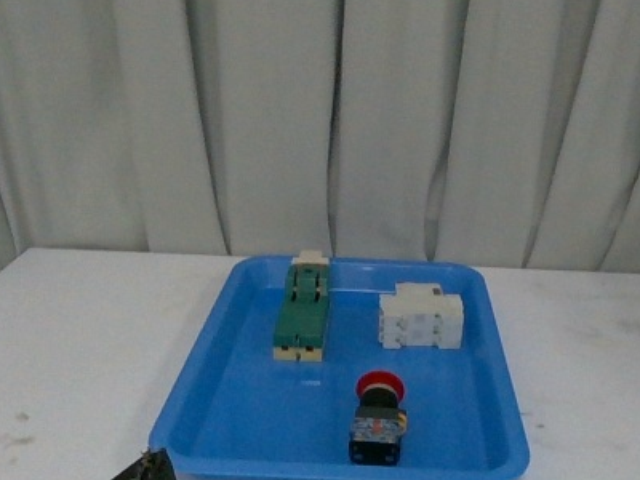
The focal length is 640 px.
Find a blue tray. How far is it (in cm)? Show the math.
Position in the image: (335, 444)
Opposite edges: (187, 360), (510, 379)
Apparent span = √((510 − 187)² + (379 − 360)²) = 324 px
True span ≈ 26.1 cm
Depth = focal length × true span / apparent span = 640 × 26.1 / 324 = 51.6 cm
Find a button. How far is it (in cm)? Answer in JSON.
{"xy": [380, 420], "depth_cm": 46.1}
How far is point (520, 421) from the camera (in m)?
0.468
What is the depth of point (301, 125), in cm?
64.9
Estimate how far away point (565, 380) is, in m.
0.569
